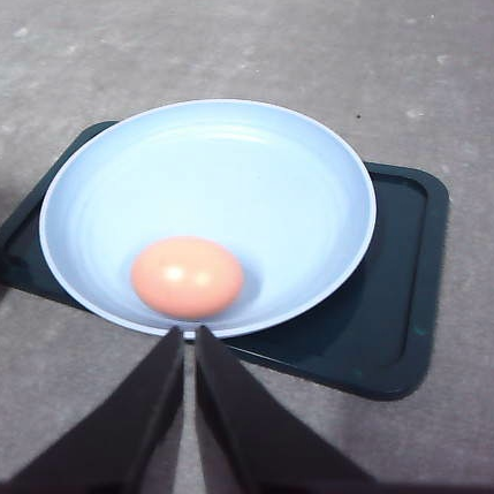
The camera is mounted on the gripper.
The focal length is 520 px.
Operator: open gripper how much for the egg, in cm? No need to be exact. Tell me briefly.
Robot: For the egg, the width is 6 centimetres.
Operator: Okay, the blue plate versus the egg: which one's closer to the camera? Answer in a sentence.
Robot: The blue plate and the egg differ in depth, and the closer of them is the egg.
